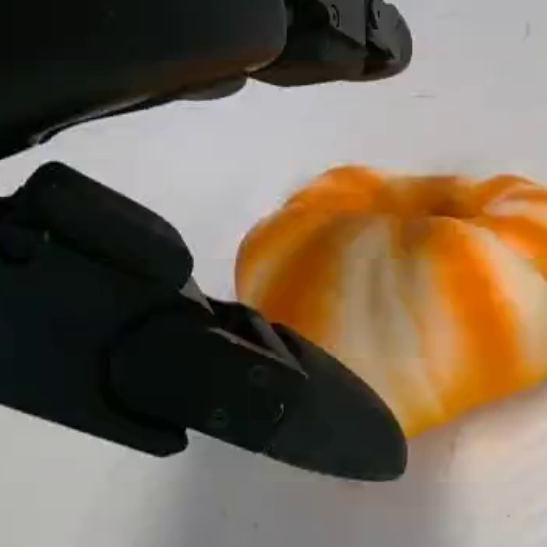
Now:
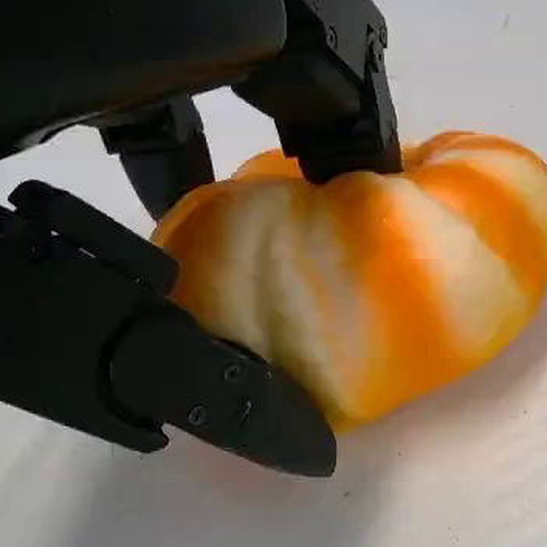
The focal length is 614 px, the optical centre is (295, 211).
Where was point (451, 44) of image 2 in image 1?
[473, 55]
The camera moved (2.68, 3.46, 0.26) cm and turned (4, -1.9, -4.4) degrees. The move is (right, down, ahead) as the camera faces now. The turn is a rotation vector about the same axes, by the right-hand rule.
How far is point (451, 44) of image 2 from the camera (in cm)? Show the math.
Match in image 1: (473, 55)
Lens distortion: small
Without the rotation = (473, 55) rotated by (-4, 1.9, 4.4) degrees = (502, 113)
Parallax in y = 113 - 44 = 69 px
Pixels from centre = 113 - 211 = -98 px
Depth = (focal length · move down - pixels from centre · move ahead) / parallax = (614 · 3.46 - (-98) · 0.26) / 69 = (2124.44 - (-25.48)) / 69 = 2149.92 / 69 = 31.2 cm
